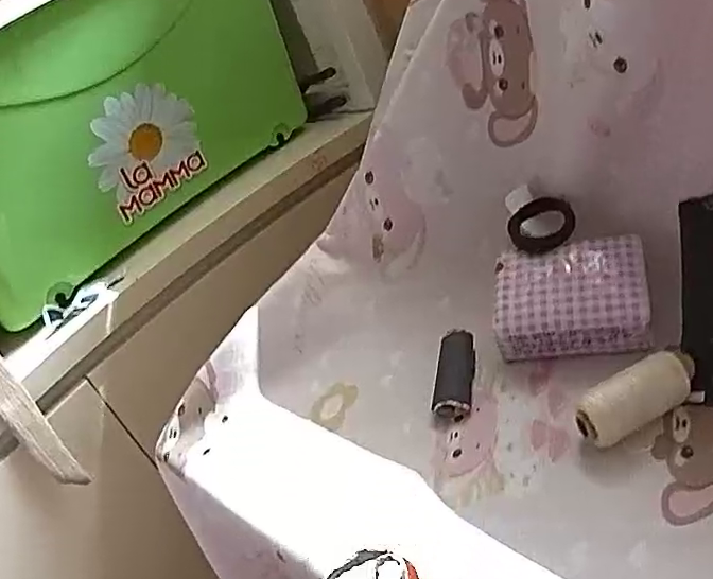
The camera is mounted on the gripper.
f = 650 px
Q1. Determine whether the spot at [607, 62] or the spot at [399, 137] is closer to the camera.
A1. The spot at [607, 62].

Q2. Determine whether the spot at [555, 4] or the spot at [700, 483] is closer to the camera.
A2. The spot at [700, 483].

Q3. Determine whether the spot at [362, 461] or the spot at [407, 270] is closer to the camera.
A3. The spot at [362, 461].

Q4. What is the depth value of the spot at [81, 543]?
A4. About 52.8 centimetres.

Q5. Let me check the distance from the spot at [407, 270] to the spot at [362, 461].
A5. About 12.8 centimetres.

